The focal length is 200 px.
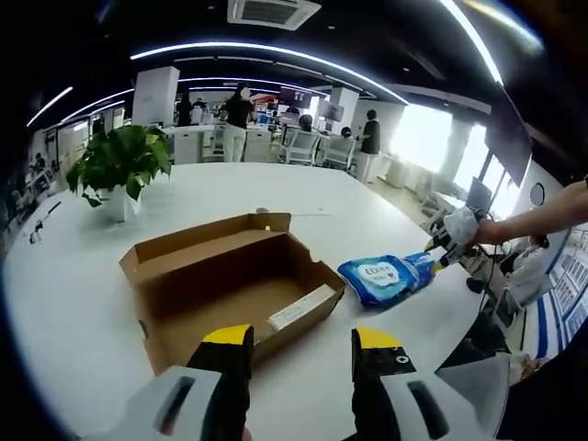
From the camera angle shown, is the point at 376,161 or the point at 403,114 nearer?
the point at 376,161

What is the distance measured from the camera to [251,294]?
0.339 metres

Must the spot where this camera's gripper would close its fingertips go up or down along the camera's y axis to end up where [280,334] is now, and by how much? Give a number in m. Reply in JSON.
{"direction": "down", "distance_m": 0.078}

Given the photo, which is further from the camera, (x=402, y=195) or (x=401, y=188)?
(x=401, y=188)

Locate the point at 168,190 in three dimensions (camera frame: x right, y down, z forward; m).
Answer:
(-0.519, -0.188, 0.601)

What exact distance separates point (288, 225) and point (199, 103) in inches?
226.82

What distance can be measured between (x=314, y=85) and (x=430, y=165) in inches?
173.86

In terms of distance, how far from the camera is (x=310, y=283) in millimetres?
349

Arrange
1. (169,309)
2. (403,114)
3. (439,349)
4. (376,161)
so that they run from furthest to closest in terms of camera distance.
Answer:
1. (403,114)
2. (376,161)
3. (439,349)
4. (169,309)

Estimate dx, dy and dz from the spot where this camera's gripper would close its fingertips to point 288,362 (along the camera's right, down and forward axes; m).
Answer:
(-0.019, 0.137, 0.128)

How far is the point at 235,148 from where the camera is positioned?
7.994 feet

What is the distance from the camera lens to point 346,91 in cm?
423.0

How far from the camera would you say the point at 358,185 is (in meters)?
1.068

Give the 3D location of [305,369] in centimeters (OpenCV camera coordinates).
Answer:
(0.4, 19.7, 24.5)

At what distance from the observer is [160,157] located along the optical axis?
412 mm

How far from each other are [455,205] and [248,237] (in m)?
2.179

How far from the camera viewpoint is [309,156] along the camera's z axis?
2778 mm

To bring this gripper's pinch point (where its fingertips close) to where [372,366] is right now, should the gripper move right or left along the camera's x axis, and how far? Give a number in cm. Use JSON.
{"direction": "right", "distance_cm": 3.3}

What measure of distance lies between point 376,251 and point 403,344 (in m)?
0.296

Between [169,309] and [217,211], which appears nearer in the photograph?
[169,309]

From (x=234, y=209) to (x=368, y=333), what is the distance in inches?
22.12

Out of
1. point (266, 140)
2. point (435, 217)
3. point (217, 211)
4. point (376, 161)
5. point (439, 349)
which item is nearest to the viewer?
point (439, 349)

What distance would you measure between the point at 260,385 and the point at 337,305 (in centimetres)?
21.2

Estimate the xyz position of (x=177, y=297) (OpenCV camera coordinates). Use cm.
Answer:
(-20.7, 9.6, 26.1)

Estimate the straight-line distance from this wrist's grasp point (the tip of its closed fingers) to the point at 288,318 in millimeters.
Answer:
136

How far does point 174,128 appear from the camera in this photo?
2.499 metres

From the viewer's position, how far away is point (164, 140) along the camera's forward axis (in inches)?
17.20
